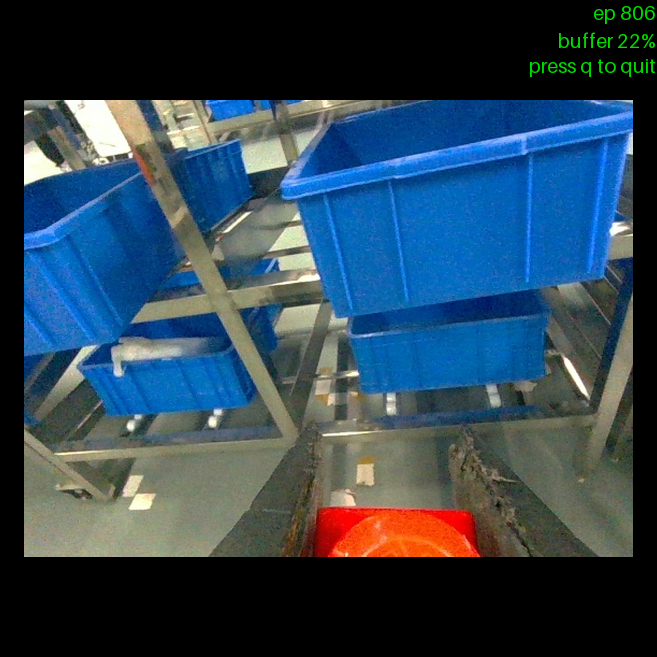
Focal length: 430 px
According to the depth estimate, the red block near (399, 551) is 2.8 inches from the camera.
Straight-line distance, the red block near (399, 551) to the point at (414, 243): 16.8 inches.
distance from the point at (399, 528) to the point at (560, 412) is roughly 36.8 inches
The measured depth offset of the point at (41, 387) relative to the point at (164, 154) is 23.3 inches.
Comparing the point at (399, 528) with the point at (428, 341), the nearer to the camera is the point at (399, 528).
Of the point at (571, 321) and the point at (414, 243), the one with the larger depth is the point at (571, 321).
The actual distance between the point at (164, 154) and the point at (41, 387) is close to 35.3 inches.
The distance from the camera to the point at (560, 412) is 34.2 inches.
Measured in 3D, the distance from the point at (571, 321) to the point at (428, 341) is 17.5 inches.
